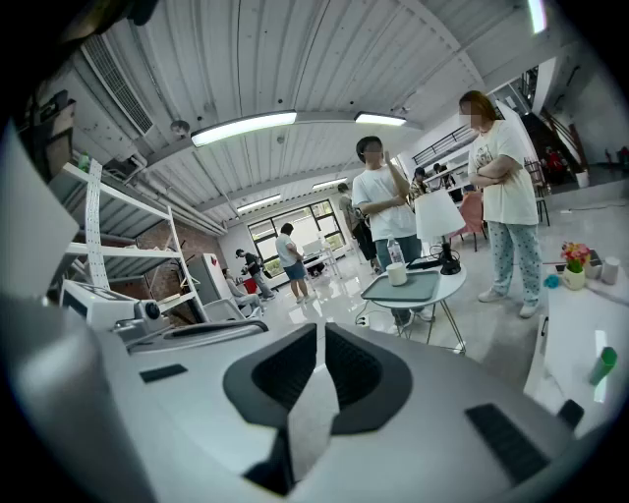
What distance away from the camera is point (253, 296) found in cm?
293.4

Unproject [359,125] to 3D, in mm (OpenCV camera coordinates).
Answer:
(827, -2511, 2409)

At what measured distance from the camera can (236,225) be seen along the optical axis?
454.9cm

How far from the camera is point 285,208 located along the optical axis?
184.39 inches

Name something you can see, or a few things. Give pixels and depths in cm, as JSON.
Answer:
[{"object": "tray", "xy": [421, 289], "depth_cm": 53.1}, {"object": "cup", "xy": [396, 275], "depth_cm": 64.9}]

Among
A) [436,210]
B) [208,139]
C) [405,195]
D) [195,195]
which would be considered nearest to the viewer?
[436,210]

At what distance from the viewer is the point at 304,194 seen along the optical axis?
4.768 m

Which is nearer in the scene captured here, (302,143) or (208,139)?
(208,139)

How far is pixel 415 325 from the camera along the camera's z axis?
108.0cm

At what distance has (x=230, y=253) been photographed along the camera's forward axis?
4561 millimetres

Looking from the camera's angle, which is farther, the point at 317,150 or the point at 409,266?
the point at 317,150

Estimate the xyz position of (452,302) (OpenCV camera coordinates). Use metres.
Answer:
(1.282, 0.499, 1.083)

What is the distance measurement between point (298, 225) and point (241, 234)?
1.931 meters

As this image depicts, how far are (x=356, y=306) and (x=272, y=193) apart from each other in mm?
3706

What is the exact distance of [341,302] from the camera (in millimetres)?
2258

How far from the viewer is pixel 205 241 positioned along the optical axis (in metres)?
3.561

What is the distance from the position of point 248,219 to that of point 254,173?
2.057 meters

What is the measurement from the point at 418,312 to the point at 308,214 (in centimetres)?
421.7
